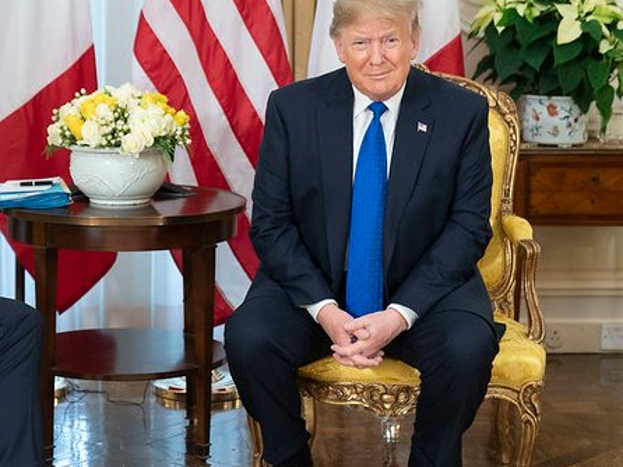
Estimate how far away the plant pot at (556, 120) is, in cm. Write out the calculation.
Endpoints: (519, 119), (587, 119)
True size ≈ 24.5 cm
Size in the image = 587 - 519 = 68 px
Focal length ≈ 1420 px
Depth = focal length * true size / size in the image = 1420 * 24.5 / 68 = 511.6 cm
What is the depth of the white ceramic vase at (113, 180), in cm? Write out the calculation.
Endpoints: (69, 172), (167, 174)
True size ≈ 28.3 cm
Size in the image = sqrt((167 - 69)^2 + (174 - 172)^2) = 98 px
Depth = focal length * true size / size in the image = 1420 * 28.3 / 98 = 410.1 cm
